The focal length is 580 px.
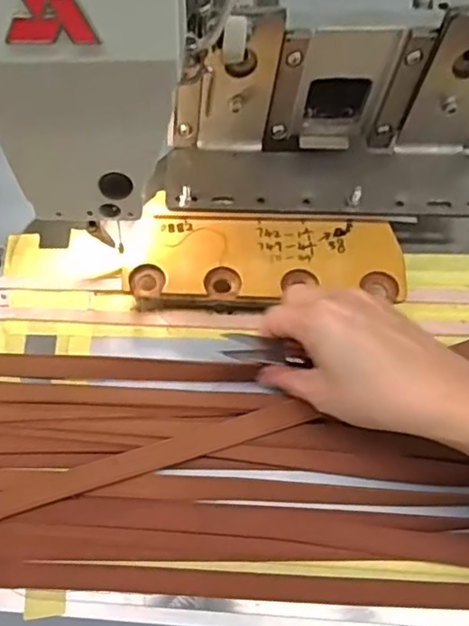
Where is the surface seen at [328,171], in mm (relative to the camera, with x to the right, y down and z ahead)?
(59, -89, 453)

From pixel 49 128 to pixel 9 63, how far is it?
4.2 centimetres

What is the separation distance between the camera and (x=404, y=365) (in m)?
0.31

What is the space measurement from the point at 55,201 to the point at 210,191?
12.4cm

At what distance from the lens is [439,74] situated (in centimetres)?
42.1

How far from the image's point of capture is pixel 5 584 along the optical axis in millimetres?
298

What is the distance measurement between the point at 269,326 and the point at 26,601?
0.22m

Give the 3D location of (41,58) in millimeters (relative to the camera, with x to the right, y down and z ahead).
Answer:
(-82, -102, 257)

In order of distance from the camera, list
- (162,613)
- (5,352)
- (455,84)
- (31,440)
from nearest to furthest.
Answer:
1. (162,613)
2. (31,440)
3. (5,352)
4. (455,84)

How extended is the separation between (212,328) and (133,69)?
18.1 cm

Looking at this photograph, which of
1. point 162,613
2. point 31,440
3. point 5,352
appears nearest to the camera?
point 162,613

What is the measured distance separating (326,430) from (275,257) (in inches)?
4.80

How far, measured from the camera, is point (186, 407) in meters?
0.37

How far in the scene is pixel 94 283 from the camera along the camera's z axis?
41.8 cm

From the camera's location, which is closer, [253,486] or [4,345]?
[253,486]

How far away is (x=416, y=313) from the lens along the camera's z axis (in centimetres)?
43.3

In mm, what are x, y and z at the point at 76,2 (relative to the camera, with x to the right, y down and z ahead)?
(-63, -113, 243)

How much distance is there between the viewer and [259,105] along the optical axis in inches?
16.88

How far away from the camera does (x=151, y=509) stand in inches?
13.13

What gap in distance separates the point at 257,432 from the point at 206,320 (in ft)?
0.30

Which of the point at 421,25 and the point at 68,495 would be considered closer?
the point at 68,495

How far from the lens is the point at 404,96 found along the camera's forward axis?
43.5 centimetres

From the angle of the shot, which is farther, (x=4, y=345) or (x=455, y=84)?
(x=455, y=84)
